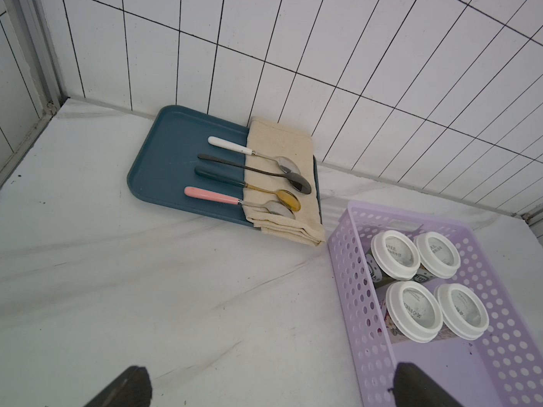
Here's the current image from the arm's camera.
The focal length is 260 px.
### Looking at this photo directly, which side of the picture is the yogurt cup at (x=440, y=257) on, left or right?
Right.

### If the photo were flipped horizontally, which side would the yogurt cup at (x=440, y=257) be on, right or left?
Left.

### To slip past the dark blue tray at (x=162, y=171) without contact, should the gripper travel along the left or right part of the frame?
Right.

### Would swinging the camera left bring the dark blue tray at (x=162, y=171) closer to the middle of the image?
Yes.

